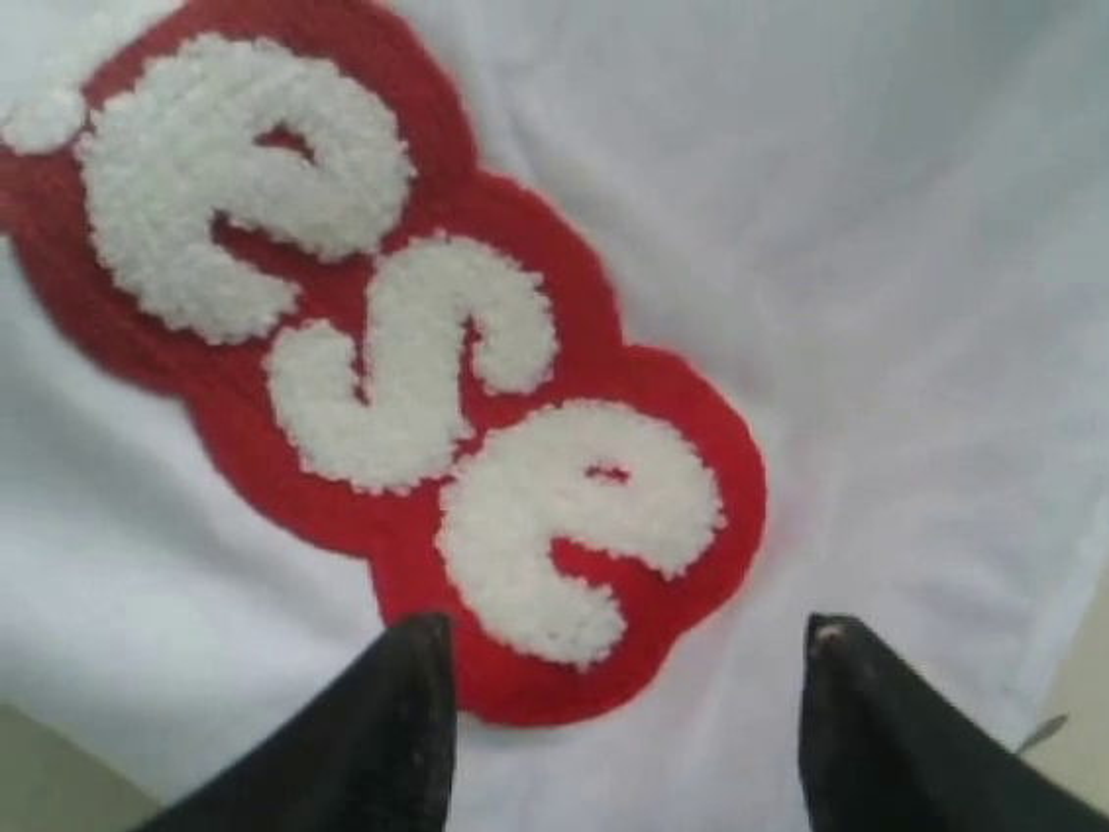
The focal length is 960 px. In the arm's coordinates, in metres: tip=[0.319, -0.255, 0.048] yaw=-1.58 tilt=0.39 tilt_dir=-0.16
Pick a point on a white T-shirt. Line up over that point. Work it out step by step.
White T-shirt: pixel (939, 236)
Going straight down, the gripper lands at: (619, 631)
Error right in the image ≈ 0.058 m
Error up in the image ≈ 0.069 m
Image right, in the arm's axes = (cos(yaw), sin(yaw)) = (cos(-1.58), sin(-1.58)) = (-0.009, -1.000)
Image up, in the arm's axes = (-sin(yaw), cos(yaw)) = (1.000, -0.009)
Move = error right × image right + error up × image up = 0.058 × (-0.009, -1.000) + 0.069 × (1.000, -0.009) = (0.068, -0.059) m
New position = tip + move = (0.319, -0.255) + (0.068, -0.059) = (0.387, -0.314) m
Length of the move = √(0.068² + (-0.059)²) = 0.090 m
Lined up before moving (within 0.02 m)? 0.090 ≥ 0.02, so no
